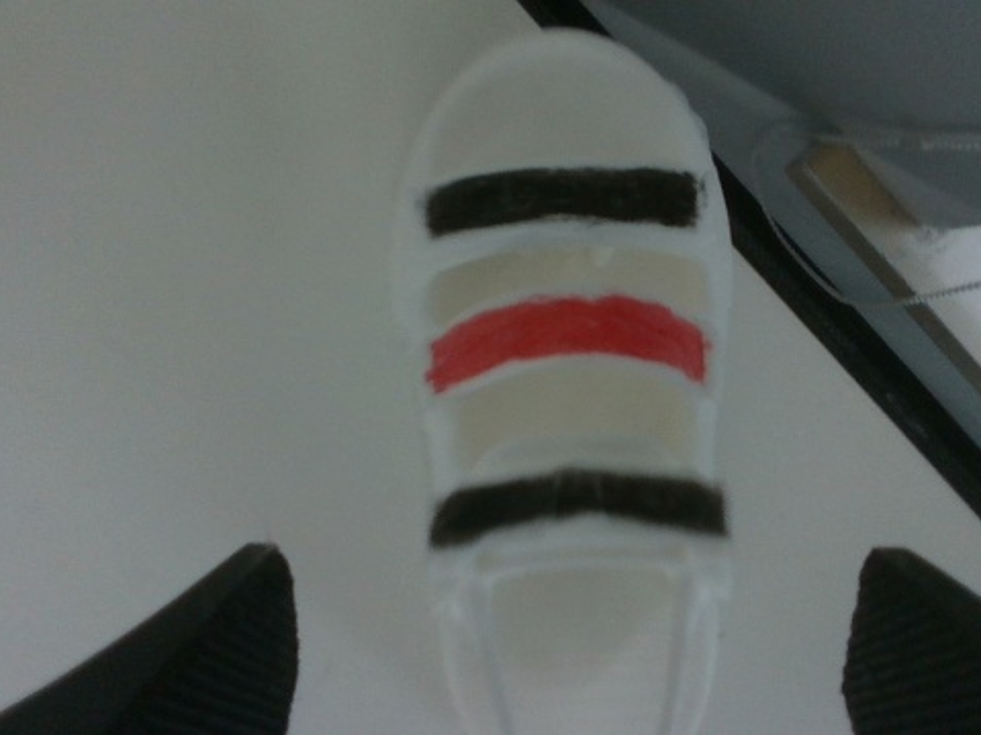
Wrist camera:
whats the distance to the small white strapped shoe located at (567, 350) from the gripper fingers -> 70 mm from the fingertips.
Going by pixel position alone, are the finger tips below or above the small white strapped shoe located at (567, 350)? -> In the camera image, the finger tips are below the small white strapped shoe located at (567, 350).
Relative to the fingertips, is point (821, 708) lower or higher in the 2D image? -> Point (821, 708) is lower in the 2D image.
